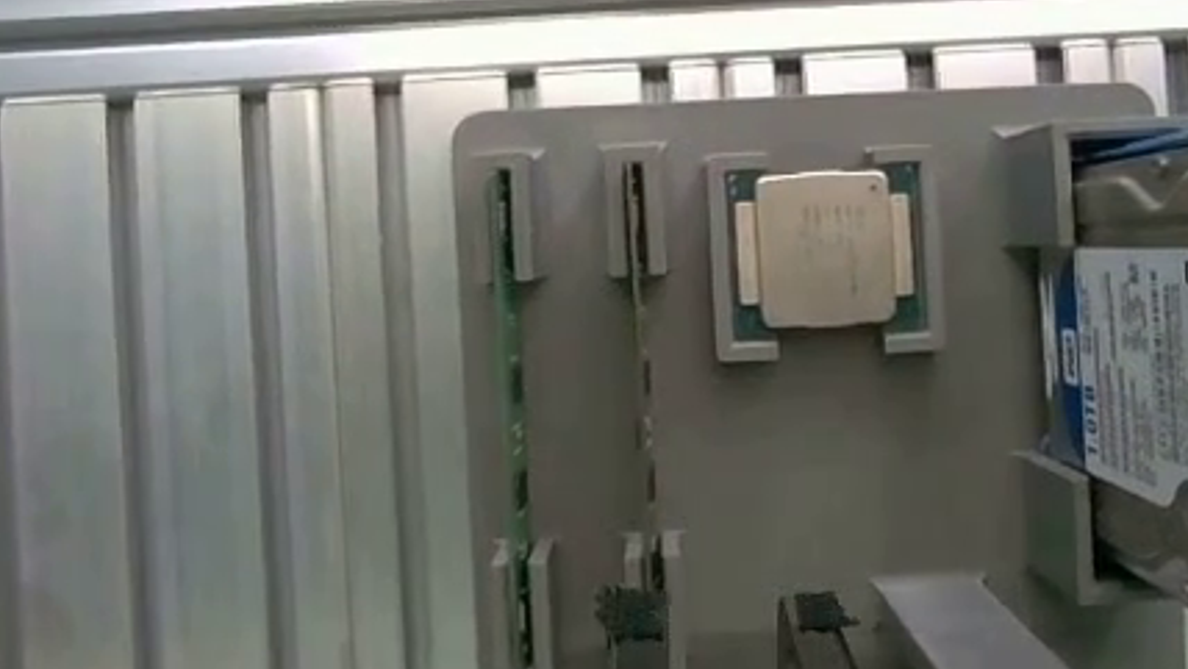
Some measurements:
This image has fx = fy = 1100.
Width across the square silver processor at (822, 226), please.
0.040m
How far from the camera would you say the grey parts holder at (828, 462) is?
0.317m
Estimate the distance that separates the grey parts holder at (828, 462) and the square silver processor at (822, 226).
0.069m
